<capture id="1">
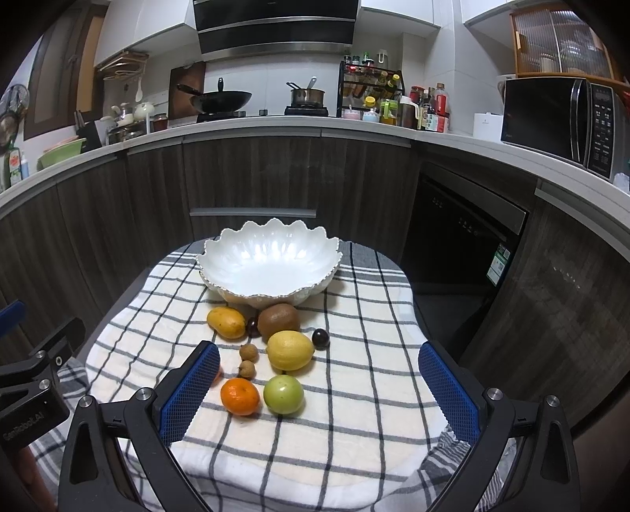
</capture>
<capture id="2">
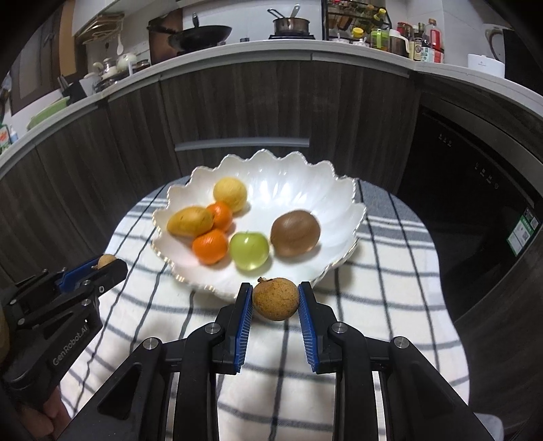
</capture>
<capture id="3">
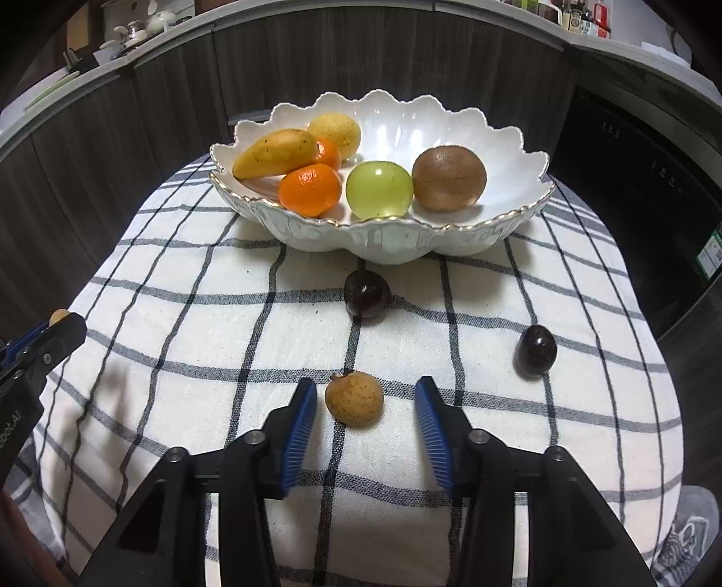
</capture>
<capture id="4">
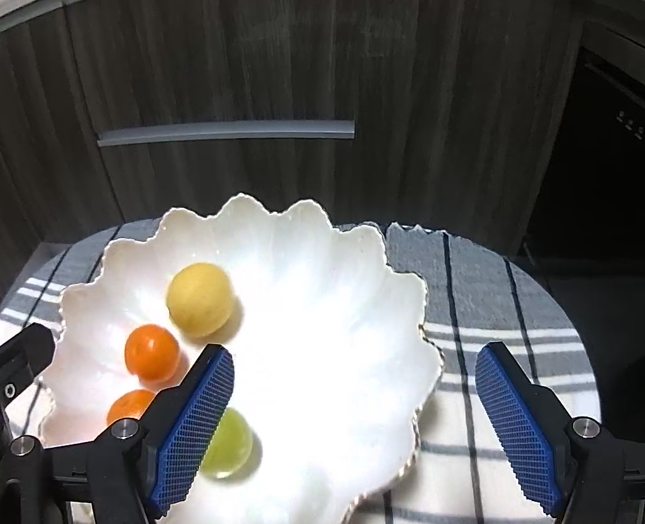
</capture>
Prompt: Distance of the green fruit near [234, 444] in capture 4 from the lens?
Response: around 21 cm

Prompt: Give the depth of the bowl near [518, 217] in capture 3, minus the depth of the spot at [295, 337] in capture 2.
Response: -8 cm

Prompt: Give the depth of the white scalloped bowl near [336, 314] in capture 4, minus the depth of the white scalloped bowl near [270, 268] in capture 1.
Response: -21 cm

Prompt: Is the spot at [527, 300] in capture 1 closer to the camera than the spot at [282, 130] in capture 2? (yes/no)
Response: yes

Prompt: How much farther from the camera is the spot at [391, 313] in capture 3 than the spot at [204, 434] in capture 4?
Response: 7 cm

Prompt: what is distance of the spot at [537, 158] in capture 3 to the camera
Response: around 18 cm

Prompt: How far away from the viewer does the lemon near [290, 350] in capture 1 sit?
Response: around 29 cm

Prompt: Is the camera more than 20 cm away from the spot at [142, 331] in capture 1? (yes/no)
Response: yes

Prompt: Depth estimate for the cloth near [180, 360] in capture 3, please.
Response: around 14 cm

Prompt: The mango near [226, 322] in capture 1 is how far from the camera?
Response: around 34 cm

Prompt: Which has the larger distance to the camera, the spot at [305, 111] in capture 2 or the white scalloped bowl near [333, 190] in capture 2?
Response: the spot at [305, 111] in capture 2

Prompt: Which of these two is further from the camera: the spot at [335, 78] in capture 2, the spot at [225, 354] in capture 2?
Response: the spot at [335, 78] in capture 2

